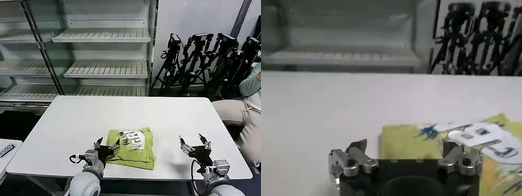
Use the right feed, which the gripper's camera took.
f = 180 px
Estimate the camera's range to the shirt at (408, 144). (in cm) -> Roughly 28.0 cm from the viewpoint.
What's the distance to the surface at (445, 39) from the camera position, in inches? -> Depth: 48.4 in.
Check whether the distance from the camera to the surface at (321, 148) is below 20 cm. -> No.
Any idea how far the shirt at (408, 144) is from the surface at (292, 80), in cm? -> Around 40.6 cm.
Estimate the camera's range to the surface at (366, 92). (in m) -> Estimated at 0.459 m.
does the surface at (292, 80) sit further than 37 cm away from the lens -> Yes.
